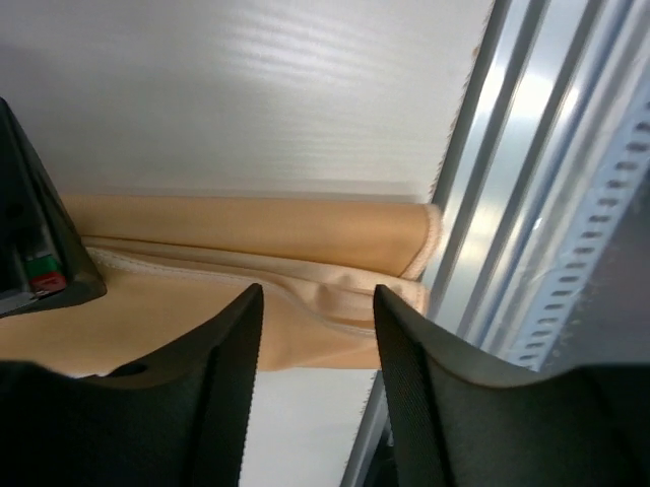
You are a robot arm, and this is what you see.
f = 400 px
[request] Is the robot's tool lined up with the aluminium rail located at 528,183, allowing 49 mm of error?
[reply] no
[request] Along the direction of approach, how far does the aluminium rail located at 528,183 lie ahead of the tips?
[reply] 0.081 m
